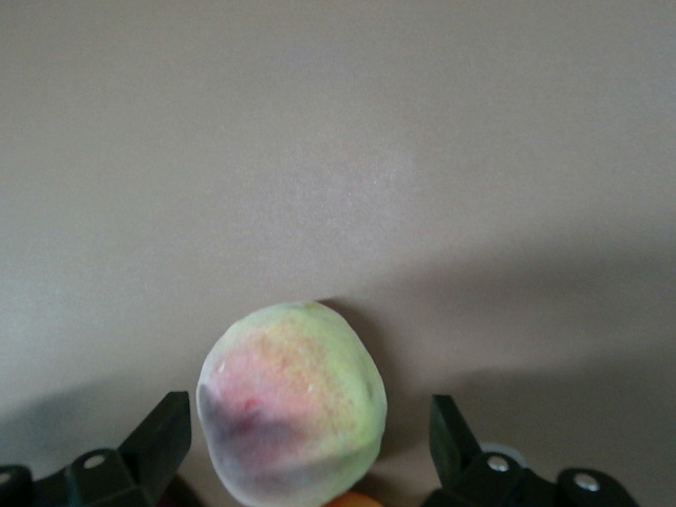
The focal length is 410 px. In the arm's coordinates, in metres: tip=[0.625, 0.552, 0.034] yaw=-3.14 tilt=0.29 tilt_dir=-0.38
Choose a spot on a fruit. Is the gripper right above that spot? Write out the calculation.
Fruit: pixel (292, 404)
Going straight down, the gripper lands at: (313, 403)
Error right in the image ≈ 0.000 m
Error up in the image ≈ 0.008 m
Image right, in the arm's axes = (cos(yaw), sin(yaw)) = (cos(-3.14), sin(-3.14)) = (-1.000, -0.002)
Image up, in the arm's axes = (-sin(yaw), cos(yaw)) = (0.002, -1.000)
Move = error right · image right + error up · image up = 0.000 · (-1.000, -0.002) + 0.008 · (0.002, -1.000) = (0.000, -0.008) m
Goal = tip + move = (0.625, 0.552) + (0.000, -0.008) = (0.625, 0.544) m
Distance to move = √(0.000² + (-0.008)²) = 0.008 m
Lined up (within 0.02 m)? 0.008 < 0.02, so yes
